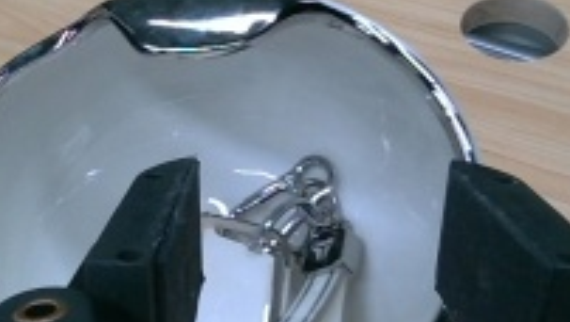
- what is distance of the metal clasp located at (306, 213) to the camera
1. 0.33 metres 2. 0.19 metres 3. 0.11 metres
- 2
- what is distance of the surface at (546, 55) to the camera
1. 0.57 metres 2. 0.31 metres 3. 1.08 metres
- 2
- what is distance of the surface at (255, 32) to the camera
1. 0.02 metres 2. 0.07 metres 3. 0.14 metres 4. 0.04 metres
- 3
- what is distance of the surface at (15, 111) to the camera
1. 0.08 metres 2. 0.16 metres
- 2
